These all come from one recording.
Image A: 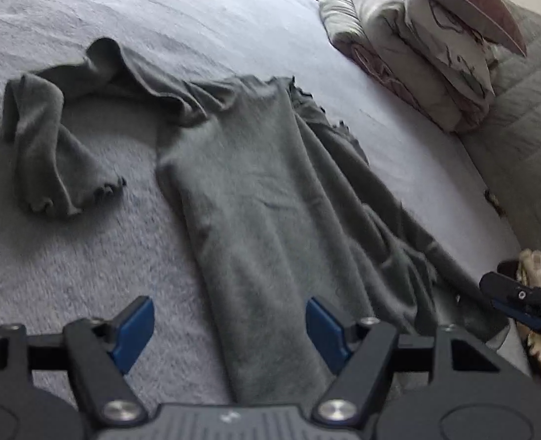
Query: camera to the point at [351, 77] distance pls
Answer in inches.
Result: 30.6
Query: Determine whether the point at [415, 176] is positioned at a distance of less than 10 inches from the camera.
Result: No.
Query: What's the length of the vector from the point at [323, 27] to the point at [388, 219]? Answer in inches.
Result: 33.2
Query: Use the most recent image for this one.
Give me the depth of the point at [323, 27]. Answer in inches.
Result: 40.1
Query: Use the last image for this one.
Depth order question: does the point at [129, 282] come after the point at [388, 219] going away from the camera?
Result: No.
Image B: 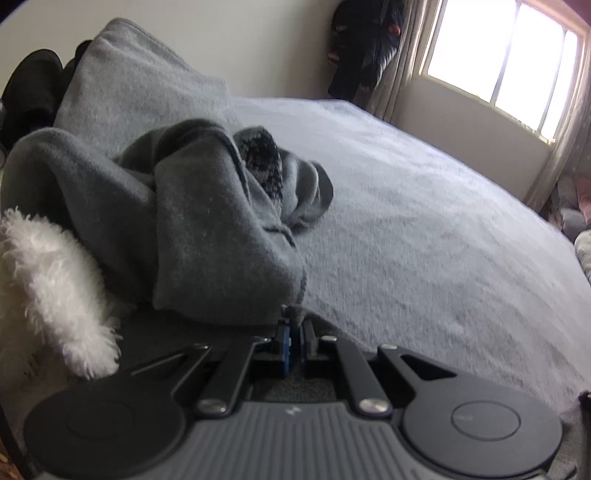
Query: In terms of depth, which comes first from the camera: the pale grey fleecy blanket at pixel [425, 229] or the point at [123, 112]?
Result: point at [123, 112]
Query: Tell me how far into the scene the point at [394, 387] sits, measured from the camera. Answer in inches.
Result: 2.9
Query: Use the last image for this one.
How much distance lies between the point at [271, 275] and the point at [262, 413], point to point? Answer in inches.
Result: 4.0
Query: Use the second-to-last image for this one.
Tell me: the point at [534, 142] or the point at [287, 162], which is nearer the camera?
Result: point at [287, 162]
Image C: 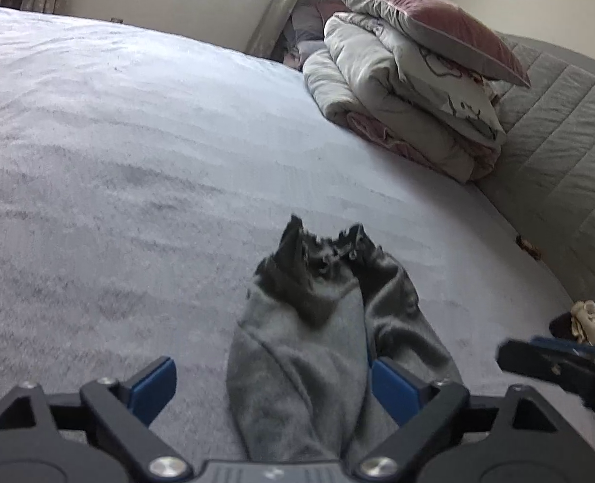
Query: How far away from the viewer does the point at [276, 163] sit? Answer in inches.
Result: 20.3
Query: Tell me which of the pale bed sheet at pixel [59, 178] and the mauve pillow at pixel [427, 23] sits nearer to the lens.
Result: pale bed sheet
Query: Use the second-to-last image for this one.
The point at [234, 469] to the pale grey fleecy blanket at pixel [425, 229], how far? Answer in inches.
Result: 15.9
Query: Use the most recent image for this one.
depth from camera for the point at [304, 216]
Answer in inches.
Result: 16.6
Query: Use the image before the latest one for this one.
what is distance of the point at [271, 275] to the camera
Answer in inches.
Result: 6.1
